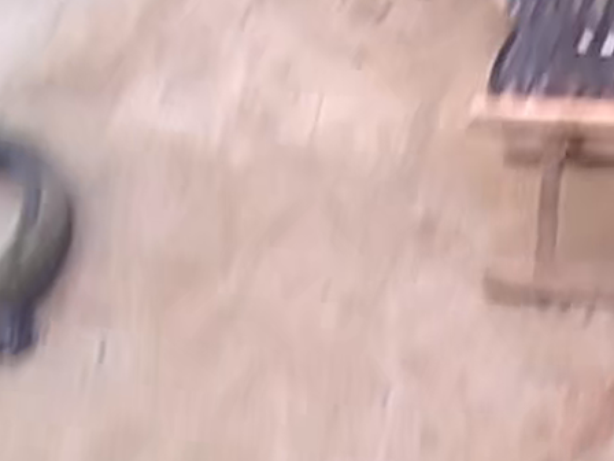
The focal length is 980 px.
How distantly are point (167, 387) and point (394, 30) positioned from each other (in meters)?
0.608

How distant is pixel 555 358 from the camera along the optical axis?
3.654 feet

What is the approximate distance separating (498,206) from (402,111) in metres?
0.267

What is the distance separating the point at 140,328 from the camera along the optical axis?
1245mm

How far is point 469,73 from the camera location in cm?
137.7

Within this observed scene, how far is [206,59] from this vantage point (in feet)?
4.905

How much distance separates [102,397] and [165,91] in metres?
0.494

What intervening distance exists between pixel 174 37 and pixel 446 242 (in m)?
0.532

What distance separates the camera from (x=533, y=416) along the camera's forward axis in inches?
42.86

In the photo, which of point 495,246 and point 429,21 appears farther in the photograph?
point 429,21

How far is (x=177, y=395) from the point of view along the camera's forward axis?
1.198 metres

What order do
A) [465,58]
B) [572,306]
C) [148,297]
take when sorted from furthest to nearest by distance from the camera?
[465,58]
[148,297]
[572,306]

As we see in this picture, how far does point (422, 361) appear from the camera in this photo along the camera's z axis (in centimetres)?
115.9

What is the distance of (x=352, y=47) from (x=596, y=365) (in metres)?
0.617

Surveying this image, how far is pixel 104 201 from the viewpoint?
130.9 cm

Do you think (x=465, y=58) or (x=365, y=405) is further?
(x=465, y=58)

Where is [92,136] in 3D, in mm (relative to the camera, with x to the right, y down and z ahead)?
(-300, -129, 1472)

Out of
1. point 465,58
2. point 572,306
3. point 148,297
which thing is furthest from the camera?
point 465,58

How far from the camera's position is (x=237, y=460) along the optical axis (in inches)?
45.15

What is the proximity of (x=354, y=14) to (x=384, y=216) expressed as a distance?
364mm

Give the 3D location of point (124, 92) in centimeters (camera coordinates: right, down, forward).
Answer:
(-25.8, -19.3, 149.3)

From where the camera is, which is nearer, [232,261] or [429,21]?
[232,261]

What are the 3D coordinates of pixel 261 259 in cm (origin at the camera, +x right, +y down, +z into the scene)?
(-5.6, 3.9, 125.4)
